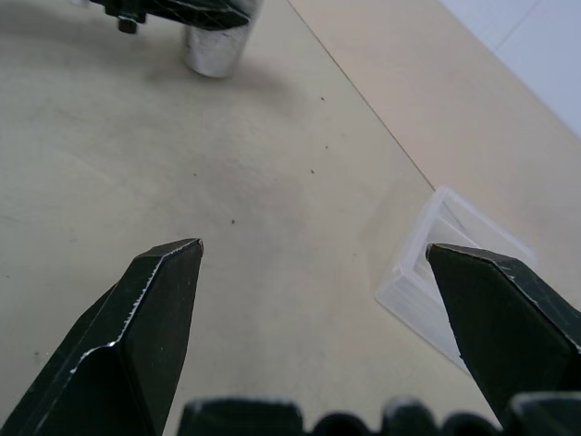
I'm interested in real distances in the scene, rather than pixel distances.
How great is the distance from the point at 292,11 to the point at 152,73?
251 mm

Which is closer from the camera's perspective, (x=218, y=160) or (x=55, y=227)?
(x=55, y=227)

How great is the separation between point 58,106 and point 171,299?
0.765 feet

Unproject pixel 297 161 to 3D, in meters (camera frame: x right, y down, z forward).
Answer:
(0.006, -0.048, 0.308)

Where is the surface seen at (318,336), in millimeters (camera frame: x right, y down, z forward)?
(17, 74, 226)

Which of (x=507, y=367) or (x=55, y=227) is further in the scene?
(x=55, y=227)

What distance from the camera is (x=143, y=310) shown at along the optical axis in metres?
0.07

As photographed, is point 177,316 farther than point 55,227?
No

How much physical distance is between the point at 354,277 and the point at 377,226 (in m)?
0.06

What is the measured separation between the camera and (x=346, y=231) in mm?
286

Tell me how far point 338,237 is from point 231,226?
0.08 meters

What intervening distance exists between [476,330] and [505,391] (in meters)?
0.01

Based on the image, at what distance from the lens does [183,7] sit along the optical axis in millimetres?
246

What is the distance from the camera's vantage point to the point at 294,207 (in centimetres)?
27.9

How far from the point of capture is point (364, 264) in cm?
27.5

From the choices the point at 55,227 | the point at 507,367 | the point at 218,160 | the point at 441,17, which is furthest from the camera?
the point at 441,17

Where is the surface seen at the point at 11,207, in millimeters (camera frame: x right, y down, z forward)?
(-155, -6, 198)

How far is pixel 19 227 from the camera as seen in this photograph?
19.4cm

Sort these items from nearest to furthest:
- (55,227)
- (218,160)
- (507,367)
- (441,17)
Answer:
(507,367) → (55,227) → (218,160) → (441,17)

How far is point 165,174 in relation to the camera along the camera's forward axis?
0.821 ft

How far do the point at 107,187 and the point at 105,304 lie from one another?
0.615 ft

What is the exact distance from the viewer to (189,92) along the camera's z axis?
30.1 cm

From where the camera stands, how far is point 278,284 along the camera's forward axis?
0.776 feet
